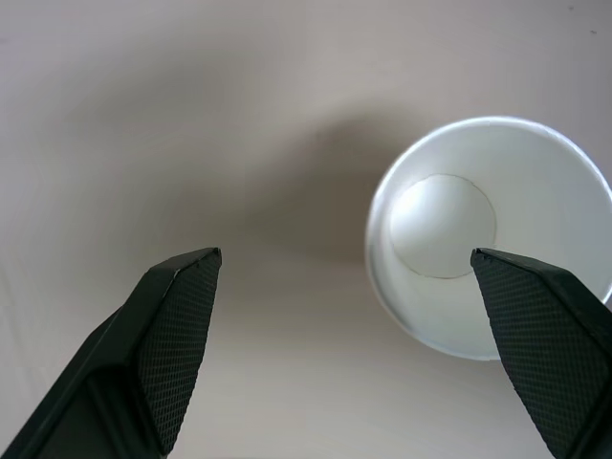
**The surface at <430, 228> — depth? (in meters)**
0.197 m

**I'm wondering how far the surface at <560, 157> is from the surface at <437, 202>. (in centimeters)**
7.7 cm

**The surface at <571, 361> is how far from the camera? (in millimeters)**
65 mm

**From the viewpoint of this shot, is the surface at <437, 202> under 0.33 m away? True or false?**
true

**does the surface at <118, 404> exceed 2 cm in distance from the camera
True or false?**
true

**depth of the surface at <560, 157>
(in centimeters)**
12.0 cm

